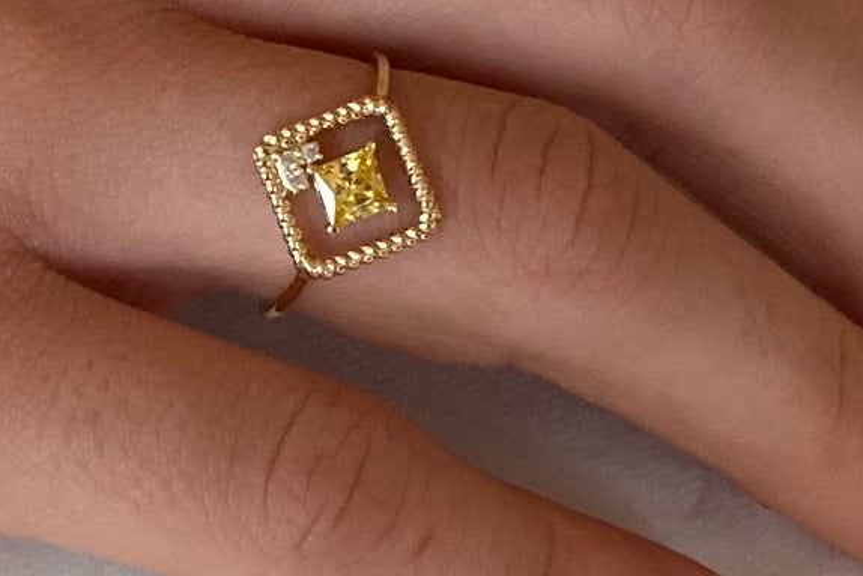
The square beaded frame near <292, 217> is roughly 0.01 meters across.
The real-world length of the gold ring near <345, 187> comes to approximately 0.02 meters.
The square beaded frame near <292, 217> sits 0.22 meters from the camera.
